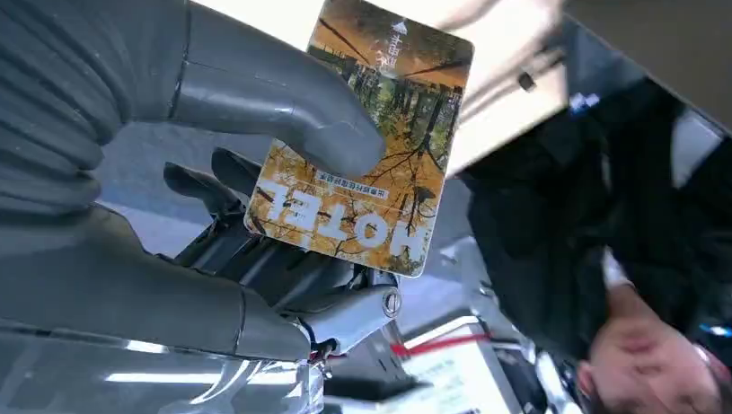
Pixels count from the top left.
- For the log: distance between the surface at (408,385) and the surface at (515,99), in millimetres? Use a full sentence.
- The distance of the surface at (408,385) from the surface at (515,99) is about 1080 millimetres.
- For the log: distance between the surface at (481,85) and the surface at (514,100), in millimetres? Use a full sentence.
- The distance of the surface at (481,85) from the surface at (514,100) is about 72 millimetres.
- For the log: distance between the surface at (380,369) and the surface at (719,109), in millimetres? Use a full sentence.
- The distance of the surface at (380,369) from the surface at (719,109) is about 1197 millimetres.
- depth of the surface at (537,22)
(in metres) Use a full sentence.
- The depth of the surface at (537,22) is 0.412 metres.
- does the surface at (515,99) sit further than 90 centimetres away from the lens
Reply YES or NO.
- NO.
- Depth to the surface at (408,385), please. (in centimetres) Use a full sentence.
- The camera sees the surface at (408,385) at a depth of 129.6 centimetres.
